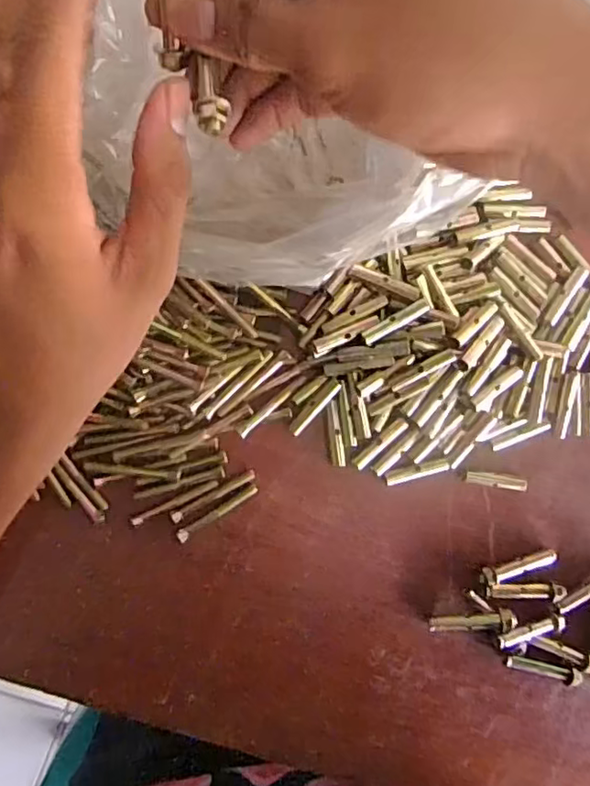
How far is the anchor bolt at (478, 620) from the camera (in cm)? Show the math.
Endpoints: (428, 621), (517, 620)
Actual size ≈ 5.0 cm
Size in the image = √((517 - 428)² + (621 - 620)²) = 89 px
Focal length ≈ 600 px
Depth = focal length × actual size / size in the image = 600 × 5.0 / 89 = 33.7 cm
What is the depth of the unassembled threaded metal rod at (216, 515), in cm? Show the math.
Endpoints: (177, 539), (256, 485)
Actual size ≈ 5.1 cm
Size in the image = √((256 - 177)² + (539 - 485)²) = 96 px
Depth = focal length × actual size / size in the image = 600 × 5.1 / 96 = 31.9 cm
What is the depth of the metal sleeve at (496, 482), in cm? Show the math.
Endpoints: (464, 476), (527, 485)
Actual size ≈ 3.6 cm
Size in the image = √((527 - 464)² + (485 - 476)²) = 64 px
Depth = focal length × actual size / size in the image = 600 × 3.6 / 64 = 33.8 cm
